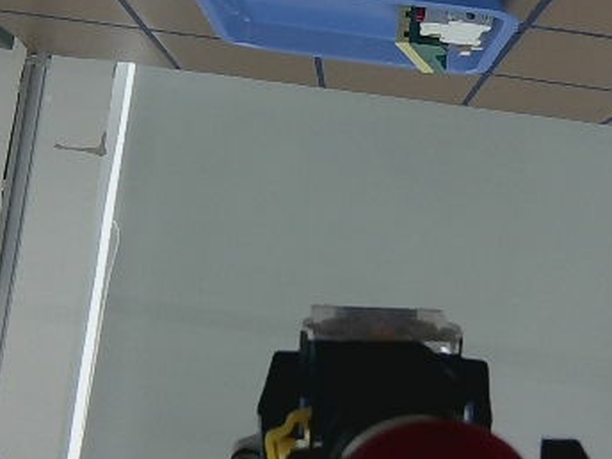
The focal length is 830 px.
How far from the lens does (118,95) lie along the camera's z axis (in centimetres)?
256.2

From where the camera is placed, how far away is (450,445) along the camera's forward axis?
0.443 feet

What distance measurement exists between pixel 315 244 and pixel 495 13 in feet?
5.69

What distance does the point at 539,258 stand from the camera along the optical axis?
8.035ft

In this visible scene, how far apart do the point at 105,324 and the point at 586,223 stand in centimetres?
147.8

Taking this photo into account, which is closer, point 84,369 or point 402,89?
point 402,89

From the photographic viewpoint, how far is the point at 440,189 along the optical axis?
247.4 centimetres

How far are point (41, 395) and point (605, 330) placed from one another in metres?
1.71

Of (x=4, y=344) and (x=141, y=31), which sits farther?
(x=4, y=344)

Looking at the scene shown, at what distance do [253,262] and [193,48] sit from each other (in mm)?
1336

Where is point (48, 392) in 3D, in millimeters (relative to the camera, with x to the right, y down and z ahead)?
(-769, 488, 2581)

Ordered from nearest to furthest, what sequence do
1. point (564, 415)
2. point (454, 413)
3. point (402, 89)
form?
point (454, 413)
point (402, 89)
point (564, 415)

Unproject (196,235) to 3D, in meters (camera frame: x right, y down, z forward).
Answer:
(-0.329, 0.018, 2.540)

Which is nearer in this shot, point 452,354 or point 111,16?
point 452,354

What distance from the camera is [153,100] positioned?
2.56 meters

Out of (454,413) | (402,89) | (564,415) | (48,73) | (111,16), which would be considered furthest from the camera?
(564,415)

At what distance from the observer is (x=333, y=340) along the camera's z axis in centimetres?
18.9

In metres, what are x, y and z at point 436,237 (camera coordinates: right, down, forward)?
(0.394, 0.024, 2.476)

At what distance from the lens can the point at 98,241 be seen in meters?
2.57

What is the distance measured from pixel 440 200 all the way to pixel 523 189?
254 mm

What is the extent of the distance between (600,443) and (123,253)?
154.0 cm

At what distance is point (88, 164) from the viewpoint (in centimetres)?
256.9

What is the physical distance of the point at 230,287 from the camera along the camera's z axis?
8.305ft
